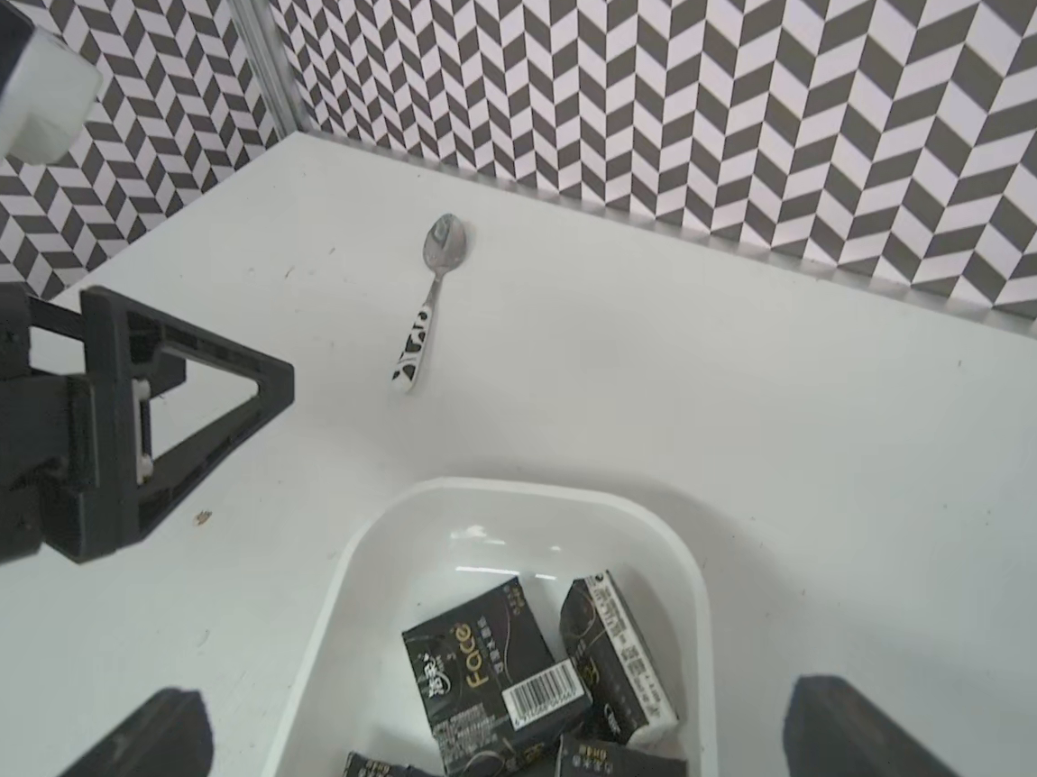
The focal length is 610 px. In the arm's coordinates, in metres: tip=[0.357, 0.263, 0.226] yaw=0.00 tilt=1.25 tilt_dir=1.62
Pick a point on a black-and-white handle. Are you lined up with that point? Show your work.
Black-and-white handle: pixel (415, 348)
Where the gripper would land if lowered straight down: below the picture
Gap right in the picture ≈ -0.054 m
Gap up in the picture ≈ 0.283 m
Picture right, in the arm's axes = (cos(yaw), sin(yaw)) = (cos(0.00), sin(0.00)) = (1.000, 0.000)
Picture up, in the arm's axes = (-sin(yaw), cos(yaw)) = (0.000, 1.000)
Move = gap right × picture right + gap up × picture up = -0.054 × (1.000, 0.000) + 0.283 × (0.000, 1.000) = (-0.054, 0.283) m
Goal = tip + move = (0.357, 0.263) + (-0.054, 0.283) = (0.303, 0.546) m
Distance to move = √((-0.054)² + 0.283²) = 0.288 m
Lined up (within 0.02 m)? 0.288 ≥ 0.02, so no
